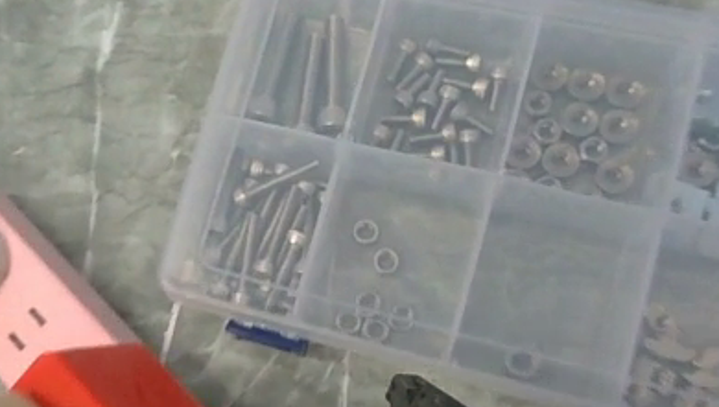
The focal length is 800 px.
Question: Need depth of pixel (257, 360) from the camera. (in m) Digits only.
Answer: 0.299

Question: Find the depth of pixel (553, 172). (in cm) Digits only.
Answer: 31.4

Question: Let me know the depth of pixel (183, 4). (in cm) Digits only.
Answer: 34.1

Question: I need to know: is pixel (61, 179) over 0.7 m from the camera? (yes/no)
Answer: No.

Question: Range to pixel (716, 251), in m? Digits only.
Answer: 0.302

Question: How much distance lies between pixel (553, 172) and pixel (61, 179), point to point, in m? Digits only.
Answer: 0.193

